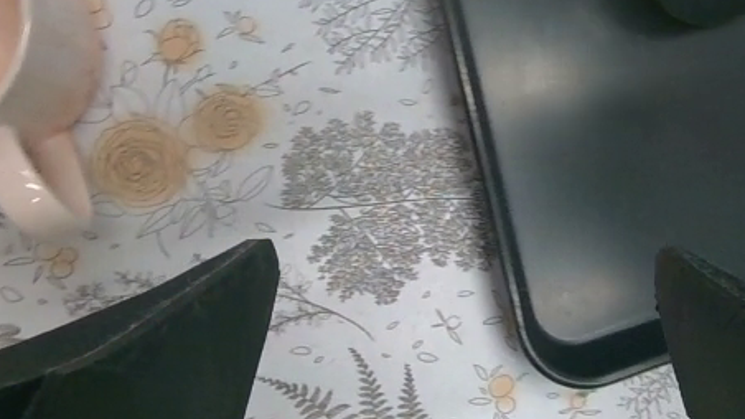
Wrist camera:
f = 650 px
How far does the TCP still need to travel forward to reach the level of the mug near (27, 40)? -> 71 millimetres
Tell me whether the mug near (27, 40) is left or right of the end effector. -> Left
